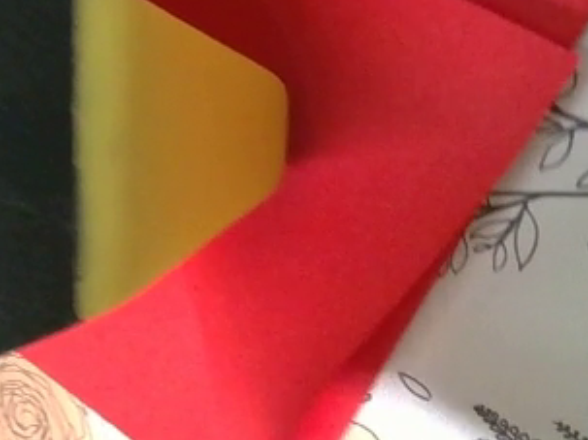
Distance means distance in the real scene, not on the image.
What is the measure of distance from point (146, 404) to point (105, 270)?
0.217 ft

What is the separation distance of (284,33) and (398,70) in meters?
0.018

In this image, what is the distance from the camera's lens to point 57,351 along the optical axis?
0.145 metres

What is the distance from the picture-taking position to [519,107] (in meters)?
0.097

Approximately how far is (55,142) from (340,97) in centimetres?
4.6

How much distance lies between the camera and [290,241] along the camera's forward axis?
0.375ft

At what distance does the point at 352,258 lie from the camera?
11.0cm

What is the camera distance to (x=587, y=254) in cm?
9.8

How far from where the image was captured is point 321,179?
0.110 metres

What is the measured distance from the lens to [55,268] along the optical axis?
0.076 m

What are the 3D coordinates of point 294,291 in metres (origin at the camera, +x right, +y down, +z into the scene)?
(0.000, 0.011, 0.116)

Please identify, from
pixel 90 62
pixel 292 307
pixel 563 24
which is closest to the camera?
pixel 90 62

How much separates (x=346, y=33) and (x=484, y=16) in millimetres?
18

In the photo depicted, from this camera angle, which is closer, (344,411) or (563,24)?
(563,24)

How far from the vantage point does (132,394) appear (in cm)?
13.9

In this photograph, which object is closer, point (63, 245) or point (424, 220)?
point (63, 245)

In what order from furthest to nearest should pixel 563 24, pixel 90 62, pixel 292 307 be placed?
pixel 292 307 → pixel 563 24 → pixel 90 62

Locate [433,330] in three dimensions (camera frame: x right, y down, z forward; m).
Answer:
(0.019, 0.015, 0.110)

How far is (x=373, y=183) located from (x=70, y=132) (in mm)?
47

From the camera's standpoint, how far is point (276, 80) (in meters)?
0.099

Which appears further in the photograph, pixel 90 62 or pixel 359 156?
pixel 359 156

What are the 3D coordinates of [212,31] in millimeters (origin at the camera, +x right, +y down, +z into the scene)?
(-12, -28, 113)
